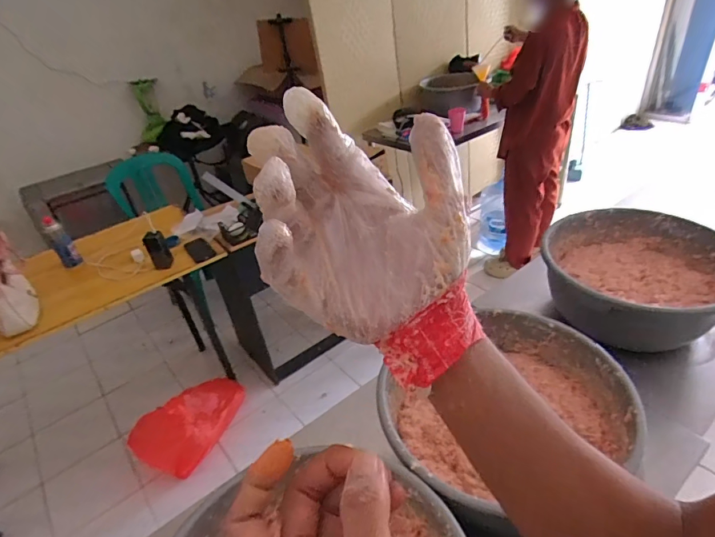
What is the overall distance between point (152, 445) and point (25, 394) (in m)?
1.113

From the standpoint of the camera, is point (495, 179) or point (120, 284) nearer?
point (120, 284)

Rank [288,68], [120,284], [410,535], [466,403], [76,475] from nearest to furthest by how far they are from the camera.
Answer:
[466,403], [410,535], [120,284], [76,475], [288,68]

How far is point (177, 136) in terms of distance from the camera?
264.8 cm

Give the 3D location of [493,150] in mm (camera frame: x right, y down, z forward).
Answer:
(705, -610, 2230)

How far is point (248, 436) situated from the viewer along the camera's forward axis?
1706 millimetres

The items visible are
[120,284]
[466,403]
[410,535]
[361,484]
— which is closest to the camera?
[361,484]

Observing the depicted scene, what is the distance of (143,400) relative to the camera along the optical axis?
1.992 m

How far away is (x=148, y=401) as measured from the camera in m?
1.999

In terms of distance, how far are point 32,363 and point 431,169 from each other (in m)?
2.676

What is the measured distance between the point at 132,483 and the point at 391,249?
184.9 centimetres

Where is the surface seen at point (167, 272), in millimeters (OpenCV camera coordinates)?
(-668, 13, 1512)

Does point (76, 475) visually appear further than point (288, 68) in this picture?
No

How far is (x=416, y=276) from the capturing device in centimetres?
24.7

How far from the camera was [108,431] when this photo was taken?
1840 millimetres

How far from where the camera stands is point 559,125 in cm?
199.3

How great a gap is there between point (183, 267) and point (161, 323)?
1034 millimetres

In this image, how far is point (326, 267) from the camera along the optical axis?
263mm

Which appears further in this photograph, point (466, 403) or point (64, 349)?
point (64, 349)

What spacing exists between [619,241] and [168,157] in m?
2.078

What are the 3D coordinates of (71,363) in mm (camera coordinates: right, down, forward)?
(-1433, 477, 2161)

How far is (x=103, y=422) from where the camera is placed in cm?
184.2

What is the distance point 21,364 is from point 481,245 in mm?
2612
